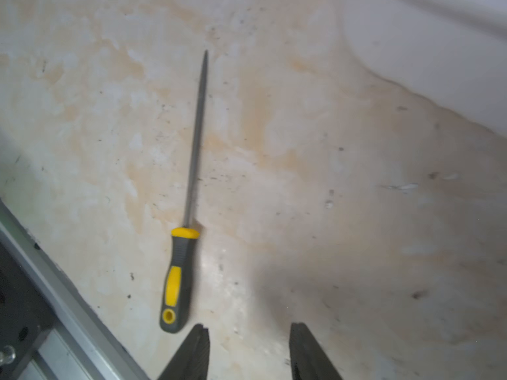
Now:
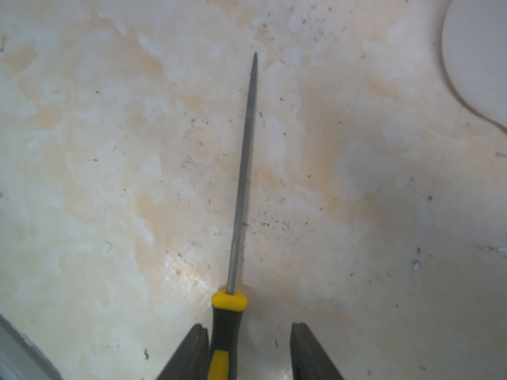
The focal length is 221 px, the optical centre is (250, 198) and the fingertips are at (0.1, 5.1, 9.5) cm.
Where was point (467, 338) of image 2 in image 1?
[373, 262]
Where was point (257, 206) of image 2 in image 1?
[208, 165]
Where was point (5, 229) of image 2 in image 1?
[45, 192]
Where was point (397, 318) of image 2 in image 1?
[314, 247]
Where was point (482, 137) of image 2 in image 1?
[385, 95]
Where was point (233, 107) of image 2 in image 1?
[191, 92]
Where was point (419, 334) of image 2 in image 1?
[332, 260]
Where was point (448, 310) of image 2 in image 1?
[356, 240]
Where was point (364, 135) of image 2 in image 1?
[288, 103]
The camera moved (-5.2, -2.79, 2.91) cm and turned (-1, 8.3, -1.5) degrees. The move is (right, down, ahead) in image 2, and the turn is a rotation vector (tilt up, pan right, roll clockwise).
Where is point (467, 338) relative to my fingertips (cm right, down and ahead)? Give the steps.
Match in image 1: (373, 262)
Lens distortion: small
With the camera's turn undone = (373, 262) rotated by (1, -8.3, 1.5) degrees = (332, 256)
Disparity in x = 332 - 467 = -135 px
Pixels from centre = 332 - 250 = 82 px
Depth = (focal length * move right - pixels from centre * move ahead) / disparity = (221 * (-5.2) - 82 * 2.91) / (-135) = (-1149.2 - 238.62) / (-135) = -1387.82 / (-135) = 10.3 cm
Right of the camera: about 10.1 cm
Down from the camera: about 6.1 cm
Offset = (right, down, depth) - fingertips = (10.1, 6.1, 10.3) - (0.1, 5.1, 9.5) = (10.0, 1.0, 0.8) cm
If I closed now, would that point be between the fingertips? no
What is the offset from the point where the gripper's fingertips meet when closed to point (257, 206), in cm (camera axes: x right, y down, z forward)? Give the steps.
Match in image 1: (208, 165)
Lens distortion: small
With the camera's turn undone = (208, 165) rotated by (1, -8.3, 1.5) degrees = (174, 158)
Disparity in x = 174 - 257 = -83 px
Pixels from centre = 174 - 250 = -76 px
Depth = (focal length * move right - pixels from centre * move ahead) / disparity = (221 * (-5.2) - (-76) * 2.91) / (-83) = (-1149.2 - (-221.16)) / (-83) = -928.04 / (-83) = 11.2 cm
Right of the camera = (x - centre x) * depth / focal length = (257 - 250) * 11.2 / 221 = 0.4 cm
Down from the camera = (y - centre y) * depth / focal length = (206 - 198) * 11.2 / 221 = 0.4 cm
Offset = (right, down, depth) - fingertips = (0.4, 0.4, 11.2) - (0.1, 5.1, 9.5) = (0.3, -4.7, 1.7) cm
If I closed now, would that point be between the fingertips? no
